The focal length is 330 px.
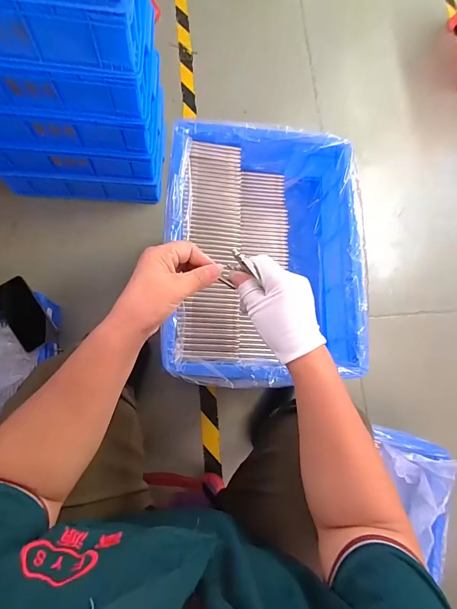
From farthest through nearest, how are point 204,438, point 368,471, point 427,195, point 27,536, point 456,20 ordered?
point 456,20
point 427,195
point 204,438
point 368,471
point 27,536

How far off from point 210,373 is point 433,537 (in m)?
0.69

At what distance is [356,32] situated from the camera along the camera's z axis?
4.048 ft

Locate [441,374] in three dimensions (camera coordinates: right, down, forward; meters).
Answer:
(0.689, 0.225, 1.067)

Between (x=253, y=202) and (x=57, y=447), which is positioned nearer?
(x=57, y=447)

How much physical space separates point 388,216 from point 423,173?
0.582 feet

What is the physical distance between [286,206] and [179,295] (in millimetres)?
396

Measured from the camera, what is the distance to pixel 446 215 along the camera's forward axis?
3.381ft

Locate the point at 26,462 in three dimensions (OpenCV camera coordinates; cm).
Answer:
(-18.4, 14.3, 29.9)

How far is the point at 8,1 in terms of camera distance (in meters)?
0.45

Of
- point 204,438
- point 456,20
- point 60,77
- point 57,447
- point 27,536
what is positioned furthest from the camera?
point 456,20

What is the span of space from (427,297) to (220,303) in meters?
0.81

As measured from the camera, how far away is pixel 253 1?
1.20 meters

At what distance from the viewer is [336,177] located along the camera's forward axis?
1.894 ft

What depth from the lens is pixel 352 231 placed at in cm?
53.3

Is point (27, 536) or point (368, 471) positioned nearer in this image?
point (27, 536)

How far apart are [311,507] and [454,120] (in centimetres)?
133.3

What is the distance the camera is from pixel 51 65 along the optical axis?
1.780 ft

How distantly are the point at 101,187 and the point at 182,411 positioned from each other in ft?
2.05

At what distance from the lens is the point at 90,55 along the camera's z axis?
0.52 metres

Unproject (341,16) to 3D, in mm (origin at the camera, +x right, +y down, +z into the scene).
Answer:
(421, -1071, 1226)

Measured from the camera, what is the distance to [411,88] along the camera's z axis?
46.84 inches
